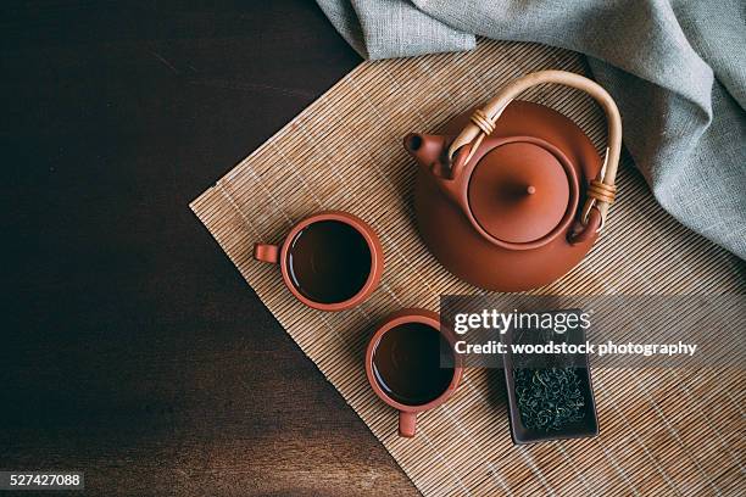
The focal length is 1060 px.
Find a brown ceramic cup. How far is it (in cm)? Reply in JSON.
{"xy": [328, 258], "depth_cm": 84.7}
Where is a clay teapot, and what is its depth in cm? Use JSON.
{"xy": [516, 188], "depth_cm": 73.6}
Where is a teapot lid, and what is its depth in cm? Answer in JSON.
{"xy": [519, 191], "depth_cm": 73.4}
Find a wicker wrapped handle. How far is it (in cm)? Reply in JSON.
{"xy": [612, 152], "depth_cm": 74.8}
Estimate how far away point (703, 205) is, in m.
0.836
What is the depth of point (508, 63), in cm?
86.9
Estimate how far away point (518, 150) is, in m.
0.758
